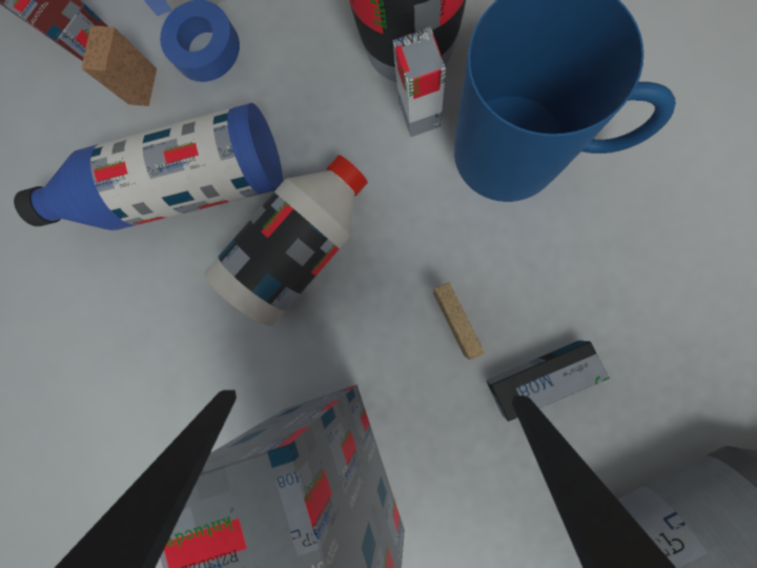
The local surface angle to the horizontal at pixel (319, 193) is 37°.
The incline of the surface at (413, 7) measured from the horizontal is 90°.
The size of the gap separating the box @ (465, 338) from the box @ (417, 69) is 5.0 inches.
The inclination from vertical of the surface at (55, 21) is 90°.
